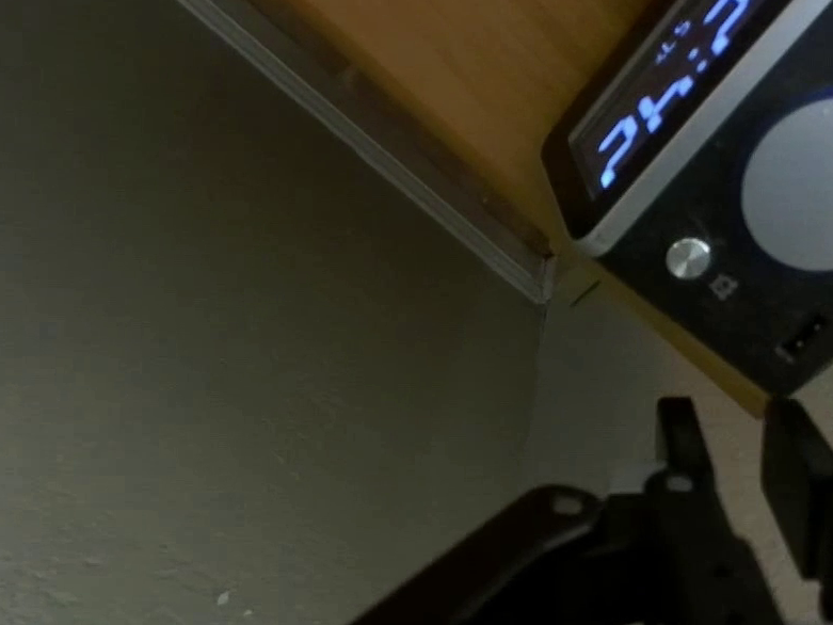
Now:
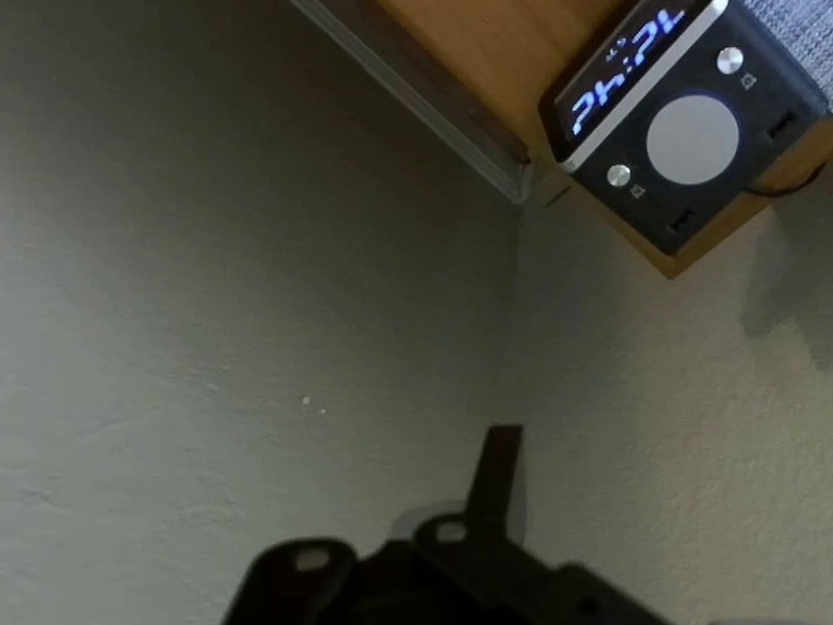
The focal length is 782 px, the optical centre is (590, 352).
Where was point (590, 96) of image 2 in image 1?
[630, 122]
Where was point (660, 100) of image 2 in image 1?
[767, 113]
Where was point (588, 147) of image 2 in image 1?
[629, 209]
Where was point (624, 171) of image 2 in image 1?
[699, 249]
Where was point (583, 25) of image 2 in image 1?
[617, 16]
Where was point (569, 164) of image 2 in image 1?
[595, 241]
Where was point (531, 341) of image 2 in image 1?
[554, 480]
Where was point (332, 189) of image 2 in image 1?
[299, 294]
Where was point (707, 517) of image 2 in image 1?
out of view
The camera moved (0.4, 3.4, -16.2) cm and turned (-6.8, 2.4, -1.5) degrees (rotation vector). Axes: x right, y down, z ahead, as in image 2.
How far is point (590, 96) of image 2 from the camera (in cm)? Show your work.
Match in image 1: (630, 122)
Lens distortion: small
With the camera's turn undone = (630, 122) rotated by (6.8, -2.4, 1.5) degrees = (606, 18)
Shift in y = 18 - 96 = -78 px
Pixels from centre = 18 - 352 = -334 px
Depth = (focal length * move down - pixels from centre * move ahead) / shift = (782 * 3.4 - (-334) * (-16.2)) / (-78) = (2658.8 - 5410.8) / (-78) = -2752 / (-78) = 35.3 cm
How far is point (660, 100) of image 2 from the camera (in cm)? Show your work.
Match in image 1: (767, 113)
Lens distortion: small
With the camera's turn undone = (767, 113) rotated by (6.8, -2.4, 1.5) degrees = (748, 14)
Shift in x = 748 - 660 = 88 px
Pixels from centre = 748 - 590 = 158 px
Depth = (focal length * move right - pixels from centre * move ahead) / shift = (782 * 0.4 - 158 * (-16.2)) / 88 = (312.8 - (-2559.6)) / 88 = 2872.4 / 88 = 32.6 cm
